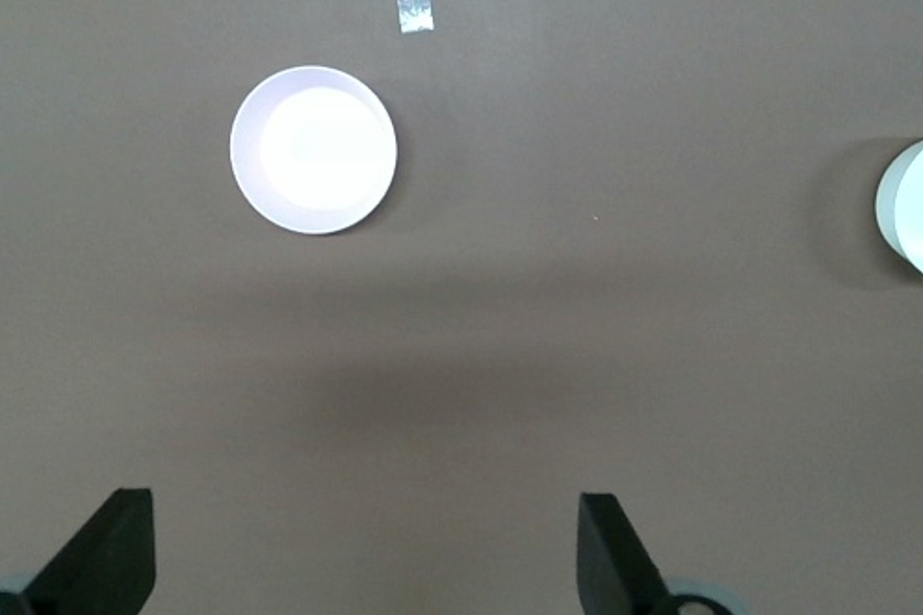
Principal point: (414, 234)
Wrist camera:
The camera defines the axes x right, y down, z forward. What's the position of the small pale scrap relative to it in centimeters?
0.1, -17.2, 53.7

